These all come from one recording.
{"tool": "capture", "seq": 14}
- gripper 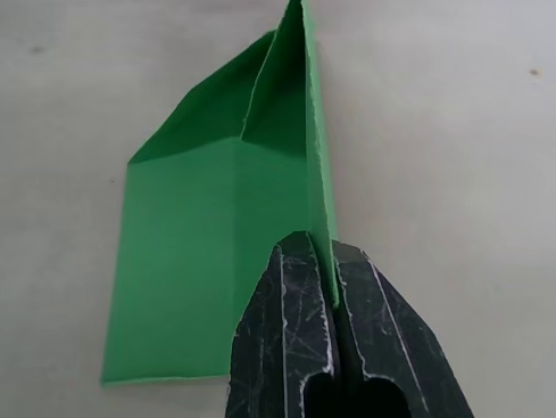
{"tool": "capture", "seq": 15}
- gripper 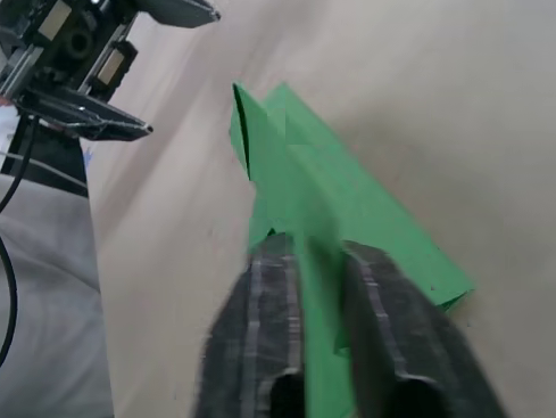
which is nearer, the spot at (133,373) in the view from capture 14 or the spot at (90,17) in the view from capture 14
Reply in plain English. Pretty sure it's the spot at (133,373) in the view from capture 14.
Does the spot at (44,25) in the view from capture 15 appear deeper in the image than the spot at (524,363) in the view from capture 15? Yep.
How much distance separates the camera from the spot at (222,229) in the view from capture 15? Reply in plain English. Depth: 23.0 cm.
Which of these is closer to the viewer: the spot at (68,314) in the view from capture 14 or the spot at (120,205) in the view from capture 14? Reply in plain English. The nearer one is the spot at (68,314) in the view from capture 14.
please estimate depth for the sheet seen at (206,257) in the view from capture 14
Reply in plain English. I'd say 13.9 cm.
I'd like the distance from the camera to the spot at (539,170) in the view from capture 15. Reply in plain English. 11.2 cm, roughly.
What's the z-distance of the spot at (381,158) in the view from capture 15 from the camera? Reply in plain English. The depth is 15.8 cm.
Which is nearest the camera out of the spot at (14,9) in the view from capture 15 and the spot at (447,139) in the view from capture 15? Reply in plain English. The spot at (447,139) in the view from capture 15 is nearer the lens.
